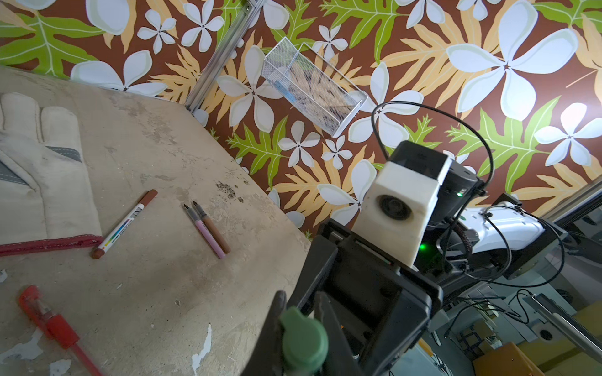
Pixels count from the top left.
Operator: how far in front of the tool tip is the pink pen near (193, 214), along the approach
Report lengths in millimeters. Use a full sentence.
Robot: Only counting the approach direction, the pink pen near (193, 214) is forward of the fingertip plane by 273 millimeters.
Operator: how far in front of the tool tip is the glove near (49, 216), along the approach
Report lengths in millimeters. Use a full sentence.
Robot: Only counting the approach direction, the glove near (49, 216) is forward of the fingertip plane by 140 millimeters.
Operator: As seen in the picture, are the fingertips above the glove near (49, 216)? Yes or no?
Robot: No.
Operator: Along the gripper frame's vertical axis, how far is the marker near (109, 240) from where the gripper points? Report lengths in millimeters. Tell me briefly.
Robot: The gripper should go 89 millimeters down.
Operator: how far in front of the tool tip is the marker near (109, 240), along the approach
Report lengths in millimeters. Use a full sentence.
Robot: Only counting the approach direction, the marker near (109, 240) is forward of the fingertip plane by 150 millimeters.
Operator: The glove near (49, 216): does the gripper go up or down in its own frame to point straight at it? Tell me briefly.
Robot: It's down.
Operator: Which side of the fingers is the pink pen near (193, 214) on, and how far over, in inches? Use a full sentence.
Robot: The TCP must translate sideways to align with the pink pen near (193, 214), by 7.7 inches to the left.
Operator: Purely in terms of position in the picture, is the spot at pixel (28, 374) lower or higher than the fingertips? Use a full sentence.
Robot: The spot at pixel (28, 374) is lower in the picture.
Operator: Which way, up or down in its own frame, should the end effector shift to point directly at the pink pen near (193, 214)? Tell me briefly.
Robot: Go down.
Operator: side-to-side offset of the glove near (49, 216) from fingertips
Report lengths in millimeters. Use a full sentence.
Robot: I need to move sideways to line up with the glove near (49, 216), and the move is 280 millimeters to the left.
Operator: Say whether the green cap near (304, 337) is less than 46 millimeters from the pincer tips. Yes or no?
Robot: Yes
